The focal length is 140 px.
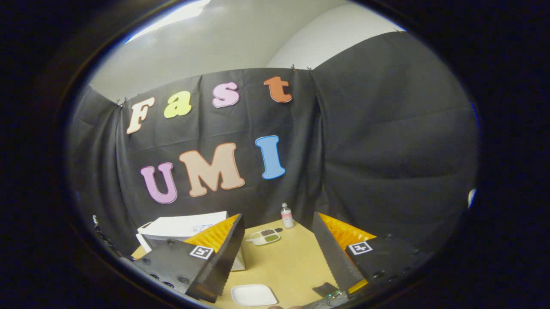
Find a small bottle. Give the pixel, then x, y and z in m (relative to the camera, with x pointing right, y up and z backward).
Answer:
(286, 216), at (0.062, -0.396, -0.749)

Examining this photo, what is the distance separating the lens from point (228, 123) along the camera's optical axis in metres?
0.846

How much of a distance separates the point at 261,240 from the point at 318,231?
68.0 centimetres

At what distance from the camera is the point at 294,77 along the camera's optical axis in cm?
99.4

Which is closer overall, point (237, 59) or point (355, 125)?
point (355, 125)

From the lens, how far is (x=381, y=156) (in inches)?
22.58

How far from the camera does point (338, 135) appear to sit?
0.854 meters

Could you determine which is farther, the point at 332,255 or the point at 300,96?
the point at 300,96

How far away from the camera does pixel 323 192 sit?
102.1 cm

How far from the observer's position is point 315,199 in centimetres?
102.1

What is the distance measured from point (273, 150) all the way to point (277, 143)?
2.52 inches

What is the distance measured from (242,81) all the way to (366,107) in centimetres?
89.8

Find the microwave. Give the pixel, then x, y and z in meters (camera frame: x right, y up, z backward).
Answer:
(185, 223), at (-0.459, -0.382, -0.507)

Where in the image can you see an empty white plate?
(253, 295)

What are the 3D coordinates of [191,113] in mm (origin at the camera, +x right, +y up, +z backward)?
(-569, 332, -756)

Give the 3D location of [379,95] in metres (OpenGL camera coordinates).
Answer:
(0.557, 0.380, -0.511)

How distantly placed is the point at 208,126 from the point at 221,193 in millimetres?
502

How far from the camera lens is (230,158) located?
32.86 inches

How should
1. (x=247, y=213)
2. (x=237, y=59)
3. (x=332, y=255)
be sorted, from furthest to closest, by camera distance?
(x=237, y=59)
(x=247, y=213)
(x=332, y=255)

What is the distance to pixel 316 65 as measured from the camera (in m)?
0.986
